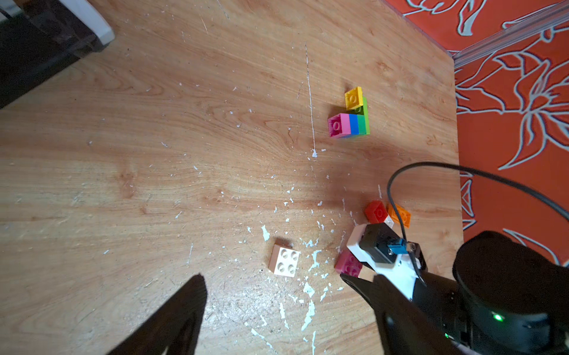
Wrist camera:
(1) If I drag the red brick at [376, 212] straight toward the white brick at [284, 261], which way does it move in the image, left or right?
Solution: left
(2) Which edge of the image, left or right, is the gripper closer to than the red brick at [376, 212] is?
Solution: left
